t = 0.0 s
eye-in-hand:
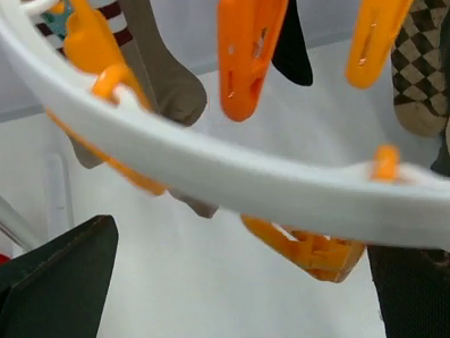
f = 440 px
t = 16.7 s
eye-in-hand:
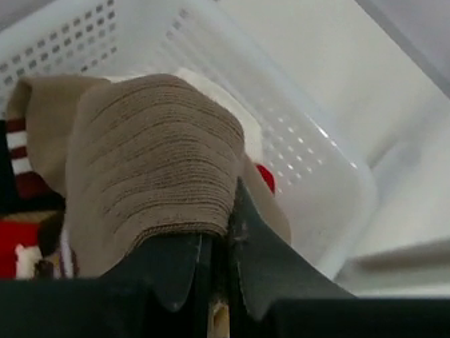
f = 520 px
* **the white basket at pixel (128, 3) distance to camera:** 40 centimeters
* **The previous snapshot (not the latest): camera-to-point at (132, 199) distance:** 64 centimeters
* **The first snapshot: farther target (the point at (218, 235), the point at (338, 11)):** The point at (338, 11)
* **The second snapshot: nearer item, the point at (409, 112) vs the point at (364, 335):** The point at (364, 335)
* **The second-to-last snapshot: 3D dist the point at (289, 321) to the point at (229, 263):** 10 centimeters
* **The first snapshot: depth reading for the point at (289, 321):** 53 centimeters
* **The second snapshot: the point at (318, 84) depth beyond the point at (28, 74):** 16 centimeters
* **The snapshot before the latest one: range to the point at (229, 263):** 58 centimeters
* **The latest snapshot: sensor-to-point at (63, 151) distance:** 36 centimeters
